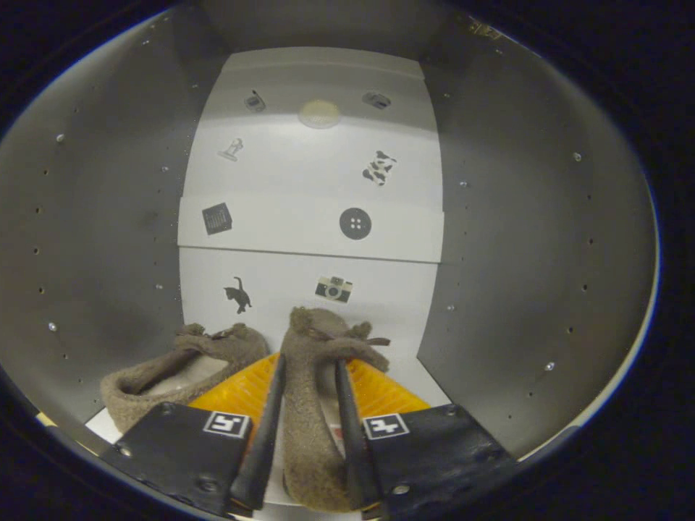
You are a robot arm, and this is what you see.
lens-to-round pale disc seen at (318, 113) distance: 0.251 meters
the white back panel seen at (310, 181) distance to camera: 0.259 meters
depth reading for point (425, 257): 0.286 meters
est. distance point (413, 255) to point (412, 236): 0.026 meters
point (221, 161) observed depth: 0.239 meters
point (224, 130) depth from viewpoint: 0.233 meters
